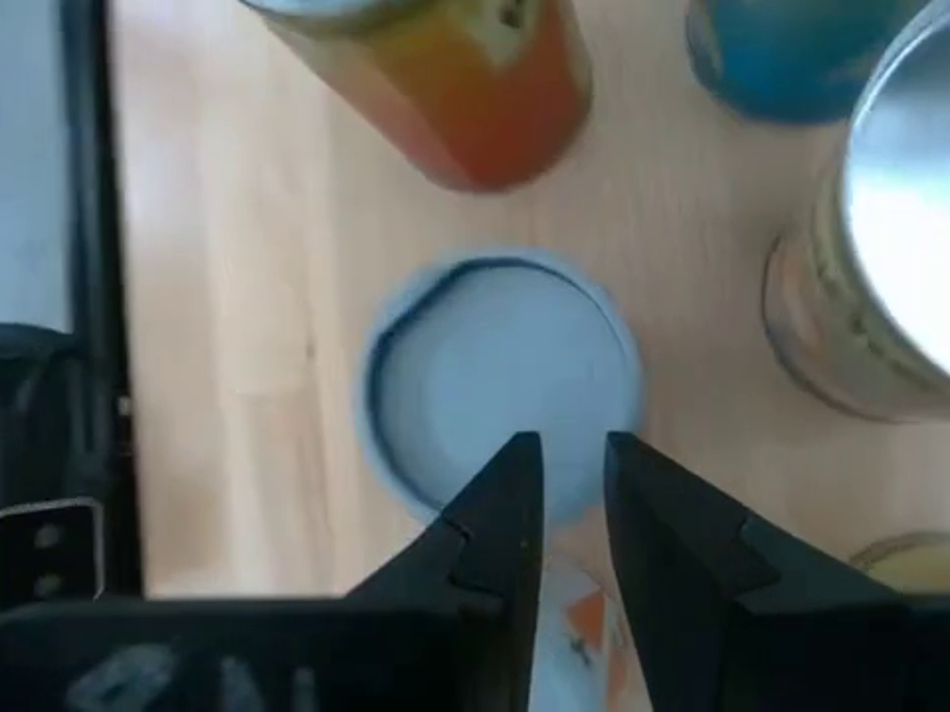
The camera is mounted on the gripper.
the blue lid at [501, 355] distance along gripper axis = 0.04 m
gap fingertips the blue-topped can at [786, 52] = 0.12 m
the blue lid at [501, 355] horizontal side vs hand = left
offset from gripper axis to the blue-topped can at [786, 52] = right: 0.05 m, then up: 0.07 m
